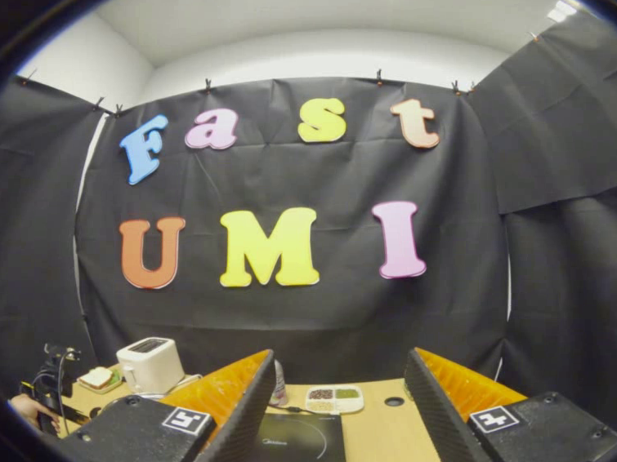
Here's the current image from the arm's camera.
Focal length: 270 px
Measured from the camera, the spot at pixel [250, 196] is 99.7cm away.
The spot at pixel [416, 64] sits 117.8cm from the camera.
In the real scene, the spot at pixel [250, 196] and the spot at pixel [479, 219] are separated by 89.1cm, point to point.
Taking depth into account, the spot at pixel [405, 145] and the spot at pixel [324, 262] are 63.5cm apart.
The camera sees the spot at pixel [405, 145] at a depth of 99.9cm.
